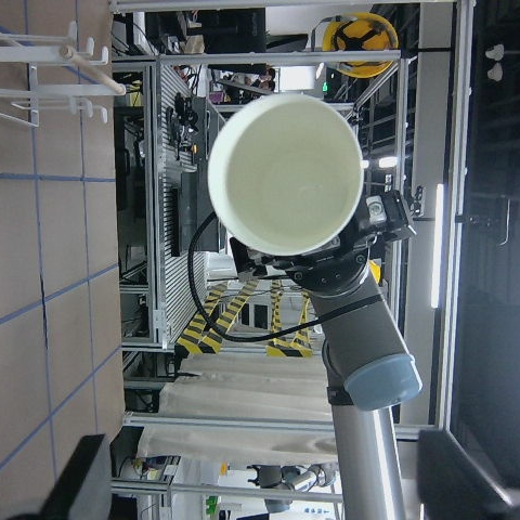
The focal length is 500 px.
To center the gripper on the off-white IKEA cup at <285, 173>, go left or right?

right

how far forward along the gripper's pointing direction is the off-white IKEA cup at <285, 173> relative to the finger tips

~27.9 cm

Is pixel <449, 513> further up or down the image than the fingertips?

down

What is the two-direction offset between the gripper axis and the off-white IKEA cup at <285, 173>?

3.9 cm to the right / 10.1 cm up

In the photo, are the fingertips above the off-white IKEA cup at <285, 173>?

no

